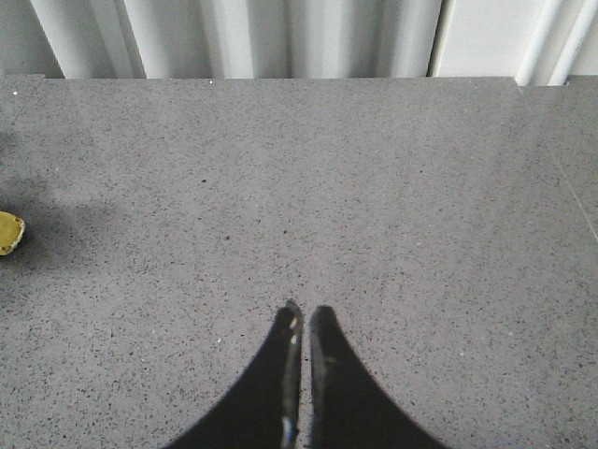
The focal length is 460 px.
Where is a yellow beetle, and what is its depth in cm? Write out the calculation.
Location: (11, 224)
Opposite edges: (12, 214), (12, 250)
Span in the image = 250 - 214 = 36 px
Real span: about 3.7 cm
Depth = focal length * real span / span in the image = 460 * 3.7 / 36 = 47.3 cm
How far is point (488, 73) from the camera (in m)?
0.652
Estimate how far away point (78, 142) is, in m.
0.577
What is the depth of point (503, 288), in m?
0.426
